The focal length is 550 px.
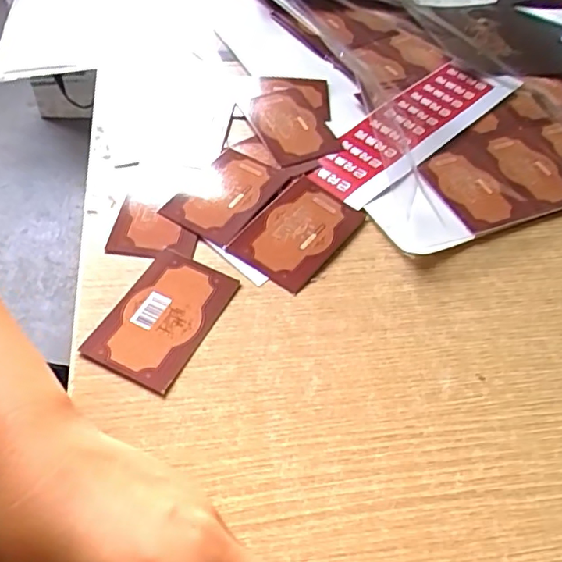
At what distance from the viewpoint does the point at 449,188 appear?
39.6cm

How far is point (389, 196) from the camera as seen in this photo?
386 mm

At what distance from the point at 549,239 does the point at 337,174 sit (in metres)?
0.151

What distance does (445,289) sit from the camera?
34.1 cm

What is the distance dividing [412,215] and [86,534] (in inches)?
10.84

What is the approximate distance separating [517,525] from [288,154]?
277mm

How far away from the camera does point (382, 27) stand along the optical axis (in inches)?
20.80

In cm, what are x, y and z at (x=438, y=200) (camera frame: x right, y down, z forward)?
(10.8, -5.5, 37.9)

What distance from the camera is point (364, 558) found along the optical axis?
0.797 ft

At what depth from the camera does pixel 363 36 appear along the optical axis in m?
0.520

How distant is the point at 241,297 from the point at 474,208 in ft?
0.585

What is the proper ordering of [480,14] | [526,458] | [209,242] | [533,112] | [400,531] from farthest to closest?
1. [480,14]
2. [533,112]
3. [209,242]
4. [526,458]
5. [400,531]

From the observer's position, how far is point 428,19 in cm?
54.0

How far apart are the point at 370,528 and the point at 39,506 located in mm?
145

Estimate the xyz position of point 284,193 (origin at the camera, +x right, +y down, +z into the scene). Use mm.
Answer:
(2, -60, 376)

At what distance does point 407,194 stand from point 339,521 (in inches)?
8.73

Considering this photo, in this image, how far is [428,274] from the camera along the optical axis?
348 mm

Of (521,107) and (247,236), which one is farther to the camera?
(521,107)

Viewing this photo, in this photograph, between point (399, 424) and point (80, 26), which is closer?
point (399, 424)

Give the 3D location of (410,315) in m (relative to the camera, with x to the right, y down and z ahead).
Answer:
(0.077, 0.021, 0.328)

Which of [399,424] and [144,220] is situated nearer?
[399,424]

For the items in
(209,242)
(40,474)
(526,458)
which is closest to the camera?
(40,474)

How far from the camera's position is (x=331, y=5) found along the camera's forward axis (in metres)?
0.536
